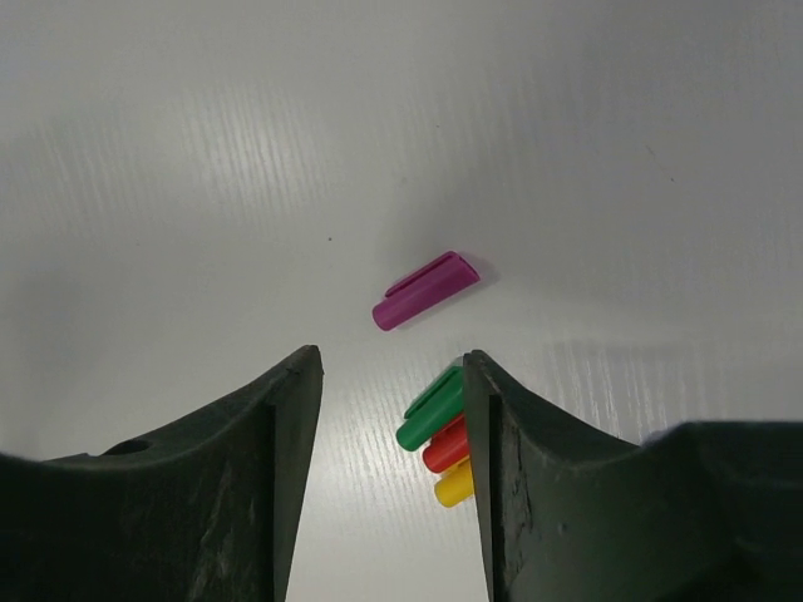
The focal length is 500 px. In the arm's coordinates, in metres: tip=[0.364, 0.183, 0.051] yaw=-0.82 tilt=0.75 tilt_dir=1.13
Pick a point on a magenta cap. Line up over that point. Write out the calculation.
Magenta cap: pixel (444, 276)
Going straight down, the gripper lands at: (438, 321)
Error right in the picture ≈ 0.004 m
Error up in the picture ≈ 0.019 m
Picture right, in the arm's axes = (cos(yaw), sin(yaw)) = (cos(-0.82), sin(-0.82)) = (0.682, -0.731)
Picture up, in the arm's axes = (-sin(yaw), cos(yaw)) = (0.731, 0.682)
Move = error right × picture right + error up × picture up = 0.004 × (0.682, -0.731) + 0.019 × (0.731, 0.682) = (0.017, 0.010) m
Goal = tip + move = (0.364, 0.183) + (0.017, 0.010) = (0.381, 0.193) m
Distance to move = √(0.017² + 0.010²) = 0.01972 m
Lined up before the move (within 0.02 m)? 0.01972 < 0.02, so yes
